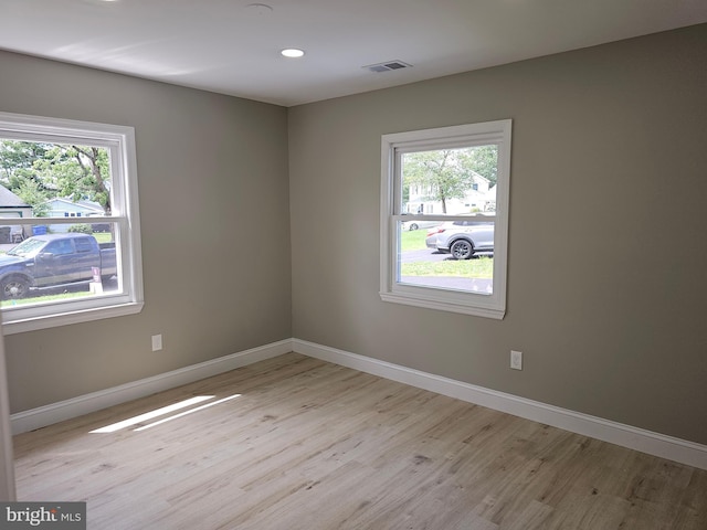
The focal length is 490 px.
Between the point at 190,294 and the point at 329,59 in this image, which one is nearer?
the point at 329,59

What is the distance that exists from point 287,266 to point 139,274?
1.53 metres

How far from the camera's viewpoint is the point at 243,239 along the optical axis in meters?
4.46

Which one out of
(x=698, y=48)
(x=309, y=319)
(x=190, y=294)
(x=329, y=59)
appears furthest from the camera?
(x=309, y=319)

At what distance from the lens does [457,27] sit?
263cm

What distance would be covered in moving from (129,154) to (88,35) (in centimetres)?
99

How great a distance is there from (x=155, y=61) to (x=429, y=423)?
3039 mm

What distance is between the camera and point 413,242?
13.3 ft

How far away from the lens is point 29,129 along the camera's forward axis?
319cm

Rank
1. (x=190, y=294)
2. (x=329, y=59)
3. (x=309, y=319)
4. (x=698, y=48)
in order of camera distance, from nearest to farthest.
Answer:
(x=698, y=48) → (x=329, y=59) → (x=190, y=294) → (x=309, y=319)

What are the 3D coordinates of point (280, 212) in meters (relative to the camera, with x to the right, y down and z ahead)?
(-0.71, -0.51, 4.78)

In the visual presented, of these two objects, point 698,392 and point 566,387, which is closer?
point 698,392

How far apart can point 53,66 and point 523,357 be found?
12.1ft

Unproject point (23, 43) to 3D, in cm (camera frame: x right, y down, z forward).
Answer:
(-191, -129, 285)

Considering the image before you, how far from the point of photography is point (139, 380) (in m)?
3.82

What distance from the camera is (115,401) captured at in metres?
3.68

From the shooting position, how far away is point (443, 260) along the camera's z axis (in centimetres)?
388

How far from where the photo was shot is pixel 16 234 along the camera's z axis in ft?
10.4

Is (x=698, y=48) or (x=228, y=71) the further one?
(x=228, y=71)

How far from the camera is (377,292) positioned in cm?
428

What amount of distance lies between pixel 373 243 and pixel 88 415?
2.53 meters

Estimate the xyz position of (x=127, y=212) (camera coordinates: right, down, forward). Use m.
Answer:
(-1.68, -0.39, 3.65)

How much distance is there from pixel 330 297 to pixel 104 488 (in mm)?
2481
